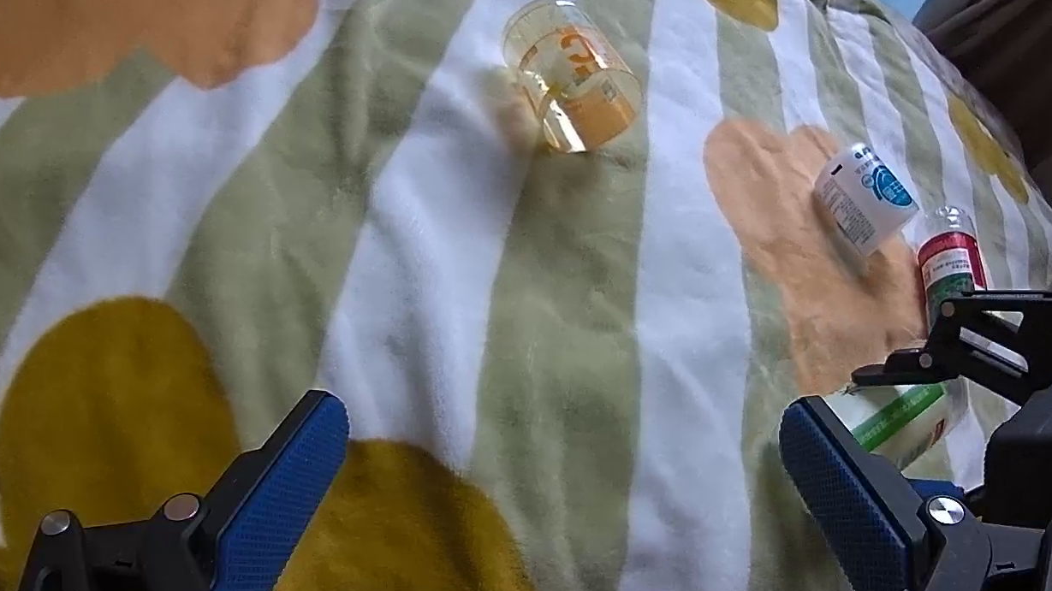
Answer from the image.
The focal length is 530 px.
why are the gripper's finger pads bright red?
They aren't red, the pads are blue.
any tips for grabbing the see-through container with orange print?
Close gently around its sides, since it looks like thin plastic that could squash or roll on the soft fabric.
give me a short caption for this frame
An open gripper over a striped, patterned blanket with a few containers scattered on it.
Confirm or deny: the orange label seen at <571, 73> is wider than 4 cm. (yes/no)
yes
